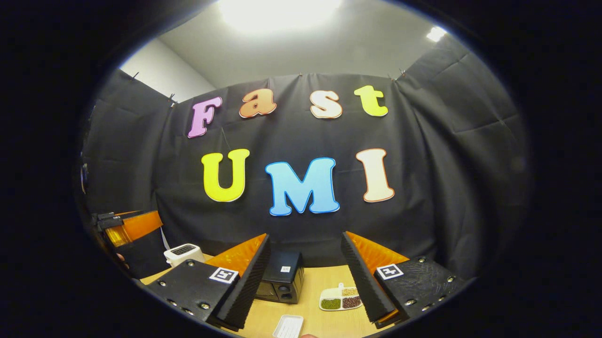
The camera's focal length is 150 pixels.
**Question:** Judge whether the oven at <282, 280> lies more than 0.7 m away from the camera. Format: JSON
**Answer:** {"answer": false}

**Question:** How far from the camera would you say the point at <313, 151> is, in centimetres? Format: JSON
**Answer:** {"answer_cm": 72.2}

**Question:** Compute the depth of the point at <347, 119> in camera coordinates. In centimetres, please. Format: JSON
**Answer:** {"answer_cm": 74.3}

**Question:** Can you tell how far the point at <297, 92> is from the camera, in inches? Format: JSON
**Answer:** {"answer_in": 31.4}

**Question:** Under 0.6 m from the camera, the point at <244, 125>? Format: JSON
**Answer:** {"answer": false}

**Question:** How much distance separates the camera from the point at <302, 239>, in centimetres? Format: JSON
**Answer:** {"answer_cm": 65.2}

